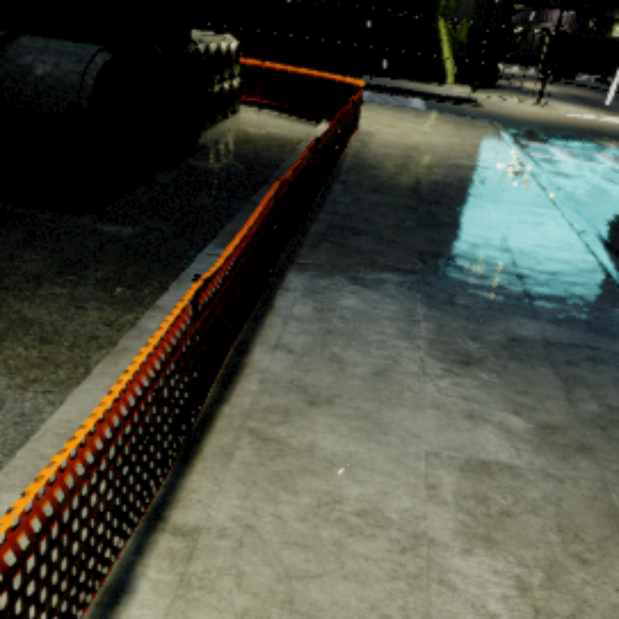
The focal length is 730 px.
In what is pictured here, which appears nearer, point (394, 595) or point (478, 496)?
point (394, 595)

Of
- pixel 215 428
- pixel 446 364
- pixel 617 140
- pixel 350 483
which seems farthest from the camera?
pixel 617 140

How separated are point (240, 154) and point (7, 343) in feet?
32.1

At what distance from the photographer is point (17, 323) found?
6.42 metres

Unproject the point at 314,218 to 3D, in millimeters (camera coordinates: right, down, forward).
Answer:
(63, -1241, 10546)

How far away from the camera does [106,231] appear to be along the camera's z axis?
921cm

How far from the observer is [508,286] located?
8719mm

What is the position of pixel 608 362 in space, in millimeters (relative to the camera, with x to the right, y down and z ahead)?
(2829, 518, 6922)

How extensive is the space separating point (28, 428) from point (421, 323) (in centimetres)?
388

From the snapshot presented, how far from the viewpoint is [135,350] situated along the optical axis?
19.3 feet

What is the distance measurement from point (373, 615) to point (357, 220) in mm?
7801

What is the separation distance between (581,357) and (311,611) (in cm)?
447

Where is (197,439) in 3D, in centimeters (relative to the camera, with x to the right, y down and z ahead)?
(-74, 87, 475)

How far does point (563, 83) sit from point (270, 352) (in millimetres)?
62991

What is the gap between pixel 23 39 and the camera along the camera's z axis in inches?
385

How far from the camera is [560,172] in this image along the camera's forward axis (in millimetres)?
19030

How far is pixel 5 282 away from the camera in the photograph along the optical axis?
7269mm

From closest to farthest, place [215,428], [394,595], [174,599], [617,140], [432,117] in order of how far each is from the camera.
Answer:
[174,599] → [394,595] → [215,428] → [432,117] → [617,140]

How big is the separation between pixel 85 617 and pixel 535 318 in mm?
5875

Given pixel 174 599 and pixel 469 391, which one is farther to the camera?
pixel 469 391

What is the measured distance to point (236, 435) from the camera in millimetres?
4860

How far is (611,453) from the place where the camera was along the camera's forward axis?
528 centimetres
